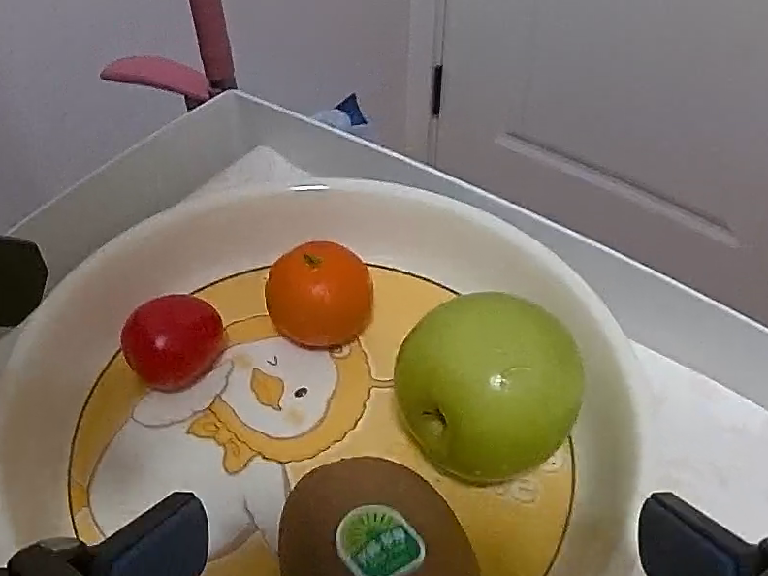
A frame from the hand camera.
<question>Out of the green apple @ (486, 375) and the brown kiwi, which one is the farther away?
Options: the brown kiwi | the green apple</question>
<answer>the green apple</answer>
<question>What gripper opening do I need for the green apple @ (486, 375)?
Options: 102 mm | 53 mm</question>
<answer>53 mm</answer>
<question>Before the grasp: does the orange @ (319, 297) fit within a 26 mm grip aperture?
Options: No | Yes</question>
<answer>No</answer>
